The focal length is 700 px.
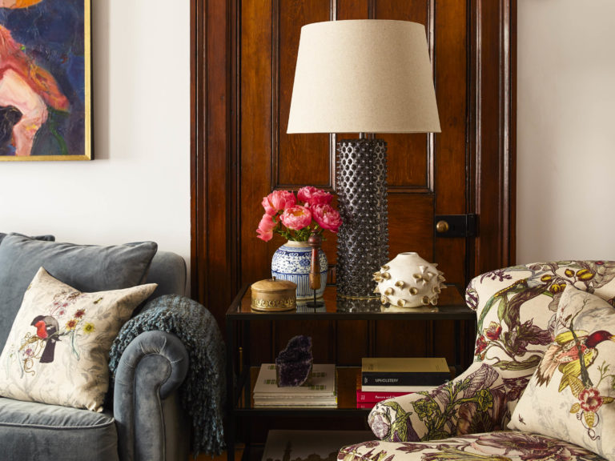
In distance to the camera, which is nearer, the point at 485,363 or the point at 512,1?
the point at 485,363

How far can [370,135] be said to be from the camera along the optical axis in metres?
2.61

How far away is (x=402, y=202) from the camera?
2.62 metres

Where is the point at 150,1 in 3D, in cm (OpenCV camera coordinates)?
(-58, -85, 260)

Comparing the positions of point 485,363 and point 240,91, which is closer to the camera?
point 485,363

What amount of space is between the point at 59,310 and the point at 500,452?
51.4 inches

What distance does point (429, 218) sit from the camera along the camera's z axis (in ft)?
8.63

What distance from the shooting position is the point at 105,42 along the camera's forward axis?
2615 millimetres

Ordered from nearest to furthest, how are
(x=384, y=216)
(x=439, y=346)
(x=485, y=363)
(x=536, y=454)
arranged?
(x=536, y=454) → (x=485, y=363) → (x=384, y=216) → (x=439, y=346)

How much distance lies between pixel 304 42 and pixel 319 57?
92 mm

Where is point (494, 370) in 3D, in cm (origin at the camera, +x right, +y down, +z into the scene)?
(50, 37, 186)

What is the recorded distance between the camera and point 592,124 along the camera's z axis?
254cm

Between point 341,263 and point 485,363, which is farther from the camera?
point 341,263

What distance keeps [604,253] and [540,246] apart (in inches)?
9.3

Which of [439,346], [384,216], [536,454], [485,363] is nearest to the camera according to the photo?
[536,454]

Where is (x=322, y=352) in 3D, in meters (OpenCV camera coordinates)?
(0.06, 0.47, 2.70)

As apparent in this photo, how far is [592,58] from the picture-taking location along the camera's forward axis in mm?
2520

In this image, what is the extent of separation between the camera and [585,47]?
8.26ft

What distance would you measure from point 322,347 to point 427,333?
0.41m

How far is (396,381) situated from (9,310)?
1.28 metres

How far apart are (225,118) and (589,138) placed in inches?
52.6

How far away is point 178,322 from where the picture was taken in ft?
6.50

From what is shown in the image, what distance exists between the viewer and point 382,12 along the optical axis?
2576mm
